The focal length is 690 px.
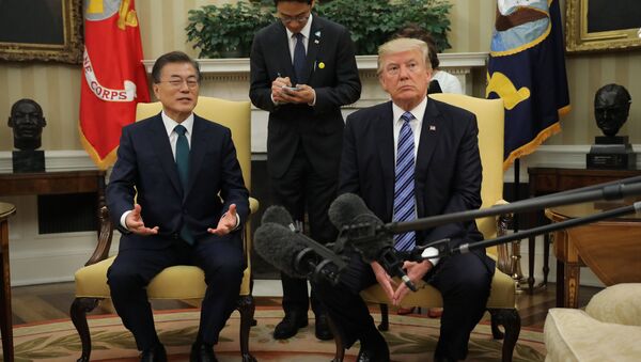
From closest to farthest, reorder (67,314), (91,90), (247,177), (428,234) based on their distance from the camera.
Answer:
(428,234), (247,177), (67,314), (91,90)

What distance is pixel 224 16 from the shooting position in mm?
5121

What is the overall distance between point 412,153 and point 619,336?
5.45 feet

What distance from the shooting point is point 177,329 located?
12.2 feet

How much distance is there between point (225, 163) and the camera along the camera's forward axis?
321 centimetres

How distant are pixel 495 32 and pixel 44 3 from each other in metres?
3.34

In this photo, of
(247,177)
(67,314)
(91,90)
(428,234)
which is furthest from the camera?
(91,90)

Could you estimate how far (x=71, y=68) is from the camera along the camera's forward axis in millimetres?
5422

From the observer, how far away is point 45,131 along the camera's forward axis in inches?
211

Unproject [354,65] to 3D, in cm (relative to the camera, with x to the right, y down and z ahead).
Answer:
(17, -60, 356)

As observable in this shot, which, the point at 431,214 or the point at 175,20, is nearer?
the point at 431,214

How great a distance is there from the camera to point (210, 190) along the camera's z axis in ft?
10.3

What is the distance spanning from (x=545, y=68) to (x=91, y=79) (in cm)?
329

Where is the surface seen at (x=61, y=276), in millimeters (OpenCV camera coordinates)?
(-2015, 740, 5375)

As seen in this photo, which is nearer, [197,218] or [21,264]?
[197,218]

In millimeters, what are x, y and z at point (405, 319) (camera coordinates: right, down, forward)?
(475, 776, 3861)

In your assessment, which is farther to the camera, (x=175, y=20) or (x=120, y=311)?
(x=175, y=20)

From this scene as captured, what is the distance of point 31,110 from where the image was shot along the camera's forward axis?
4.88 metres

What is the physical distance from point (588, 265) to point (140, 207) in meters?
1.77

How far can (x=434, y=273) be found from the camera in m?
2.64

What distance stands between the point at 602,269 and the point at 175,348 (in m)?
2.01

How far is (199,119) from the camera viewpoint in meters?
3.23

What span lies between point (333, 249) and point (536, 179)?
3838mm
